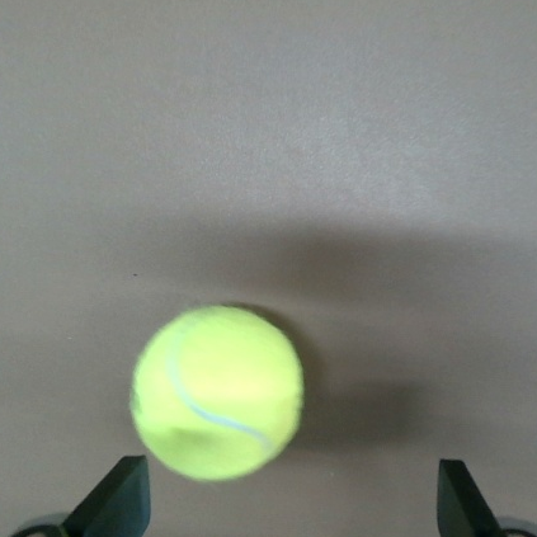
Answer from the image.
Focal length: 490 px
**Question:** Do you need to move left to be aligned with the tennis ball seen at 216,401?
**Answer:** Yes.

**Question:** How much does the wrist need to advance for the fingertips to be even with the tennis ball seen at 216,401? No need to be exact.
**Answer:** Approx. 2cm.

